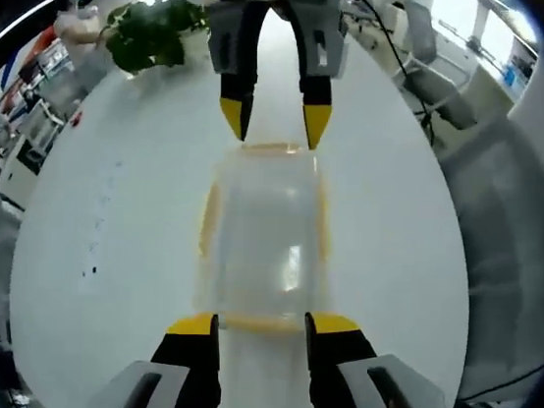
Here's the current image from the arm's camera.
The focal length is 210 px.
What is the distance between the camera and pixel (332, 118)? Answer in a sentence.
Pixel (332, 118) is at a depth of 340 millimeters.
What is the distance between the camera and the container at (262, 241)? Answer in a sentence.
The container at (262, 241) is at a depth of 252 millimeters.
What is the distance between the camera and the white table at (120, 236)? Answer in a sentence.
The white table at (120, 236) is at a depth of 267 millimeters.
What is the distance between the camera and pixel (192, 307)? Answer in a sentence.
Pixel (192, 307) is at a depth of 218 millimeters.
